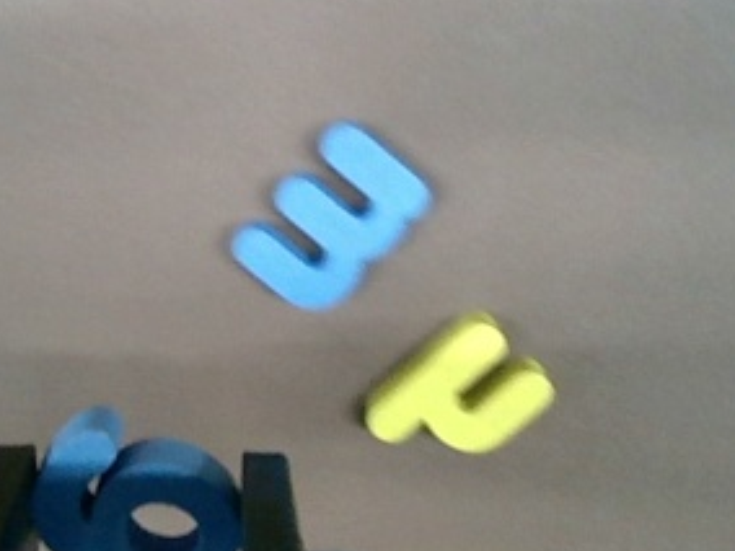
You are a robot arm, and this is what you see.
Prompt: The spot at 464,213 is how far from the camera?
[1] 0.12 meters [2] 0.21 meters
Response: 2

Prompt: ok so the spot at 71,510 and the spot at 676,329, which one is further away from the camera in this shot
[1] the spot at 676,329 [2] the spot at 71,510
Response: 1

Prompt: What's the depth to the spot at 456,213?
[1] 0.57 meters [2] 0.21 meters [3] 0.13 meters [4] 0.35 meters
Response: 2

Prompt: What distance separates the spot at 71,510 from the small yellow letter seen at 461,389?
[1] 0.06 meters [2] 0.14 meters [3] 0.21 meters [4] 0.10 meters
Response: 4

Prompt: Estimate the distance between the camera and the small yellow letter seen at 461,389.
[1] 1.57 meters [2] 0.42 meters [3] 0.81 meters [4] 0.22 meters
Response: 4

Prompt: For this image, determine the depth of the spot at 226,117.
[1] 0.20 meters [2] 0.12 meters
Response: 1

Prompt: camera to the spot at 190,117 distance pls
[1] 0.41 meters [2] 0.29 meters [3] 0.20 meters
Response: 3

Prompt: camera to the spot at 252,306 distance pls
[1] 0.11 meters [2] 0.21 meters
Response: 2

